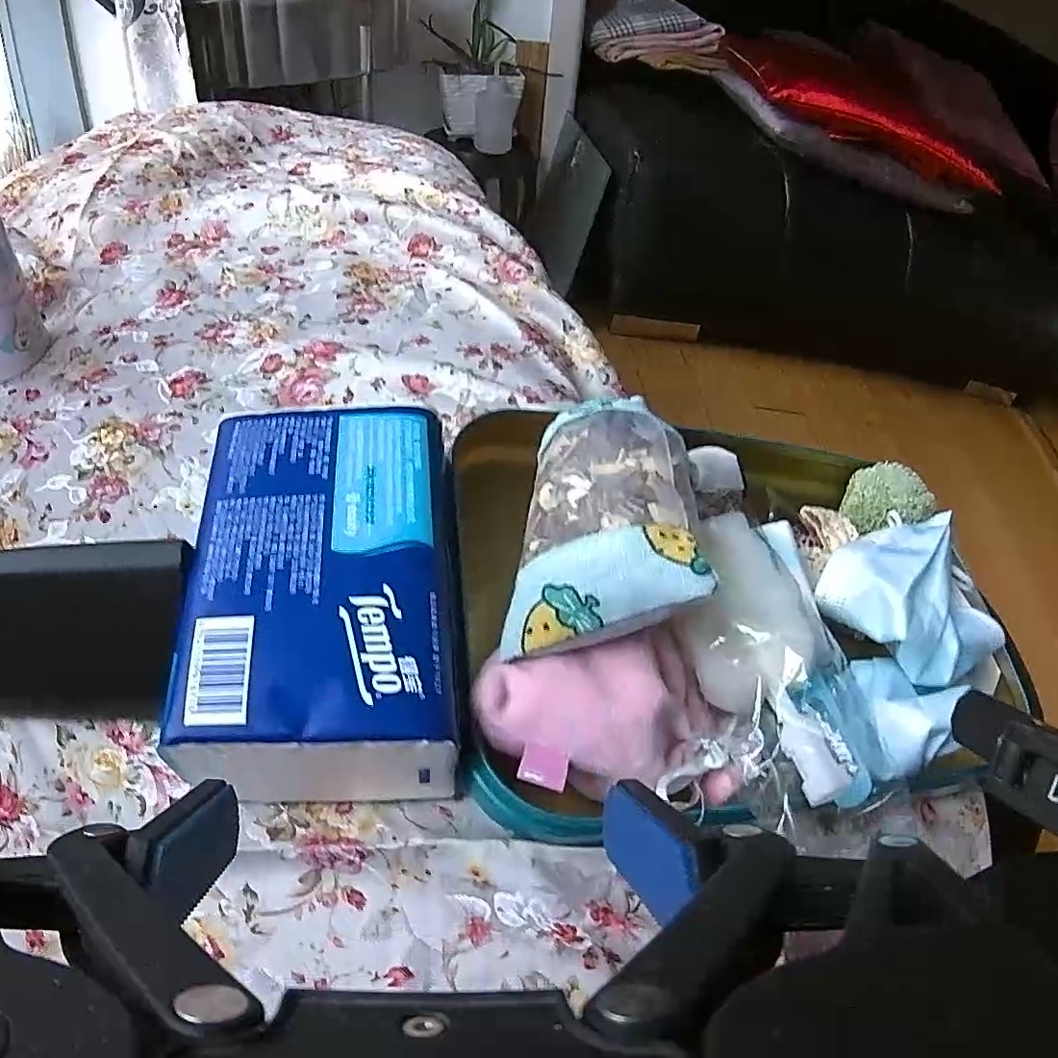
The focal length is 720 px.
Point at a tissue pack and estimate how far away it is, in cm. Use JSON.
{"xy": [313, 594], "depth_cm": 23.9}
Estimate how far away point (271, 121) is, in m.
0.635
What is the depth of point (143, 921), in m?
0.073
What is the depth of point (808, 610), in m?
0.240
